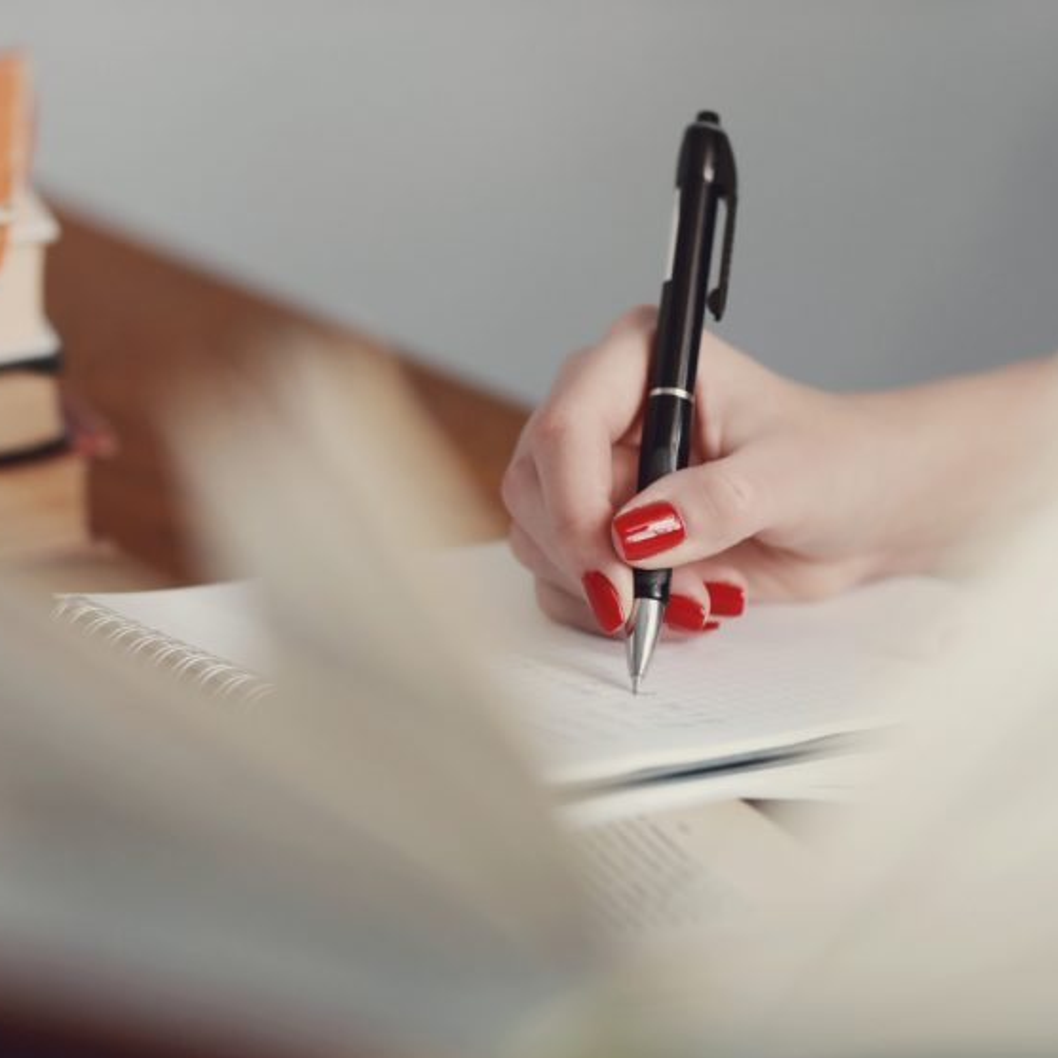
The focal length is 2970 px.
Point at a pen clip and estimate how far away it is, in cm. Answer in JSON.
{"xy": [724, 257], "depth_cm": 76.6}
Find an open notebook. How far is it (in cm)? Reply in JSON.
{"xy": [589, 680], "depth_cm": 67.4}
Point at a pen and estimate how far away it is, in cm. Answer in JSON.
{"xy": [679, 346], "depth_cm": 72.9}
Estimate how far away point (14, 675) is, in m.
0.47
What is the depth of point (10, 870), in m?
0.46
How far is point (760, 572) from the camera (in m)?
0.76
